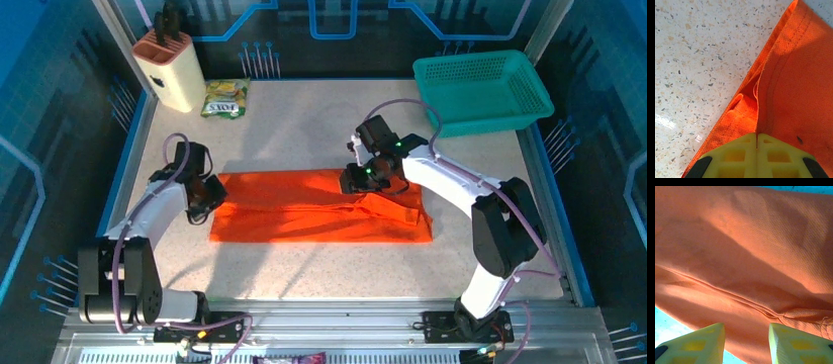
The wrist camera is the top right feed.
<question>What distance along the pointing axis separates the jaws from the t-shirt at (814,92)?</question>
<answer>About 2.5 in along the axis.</answer>
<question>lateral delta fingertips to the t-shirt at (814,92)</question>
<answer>About 2.3 in to the right, I think.</answer>
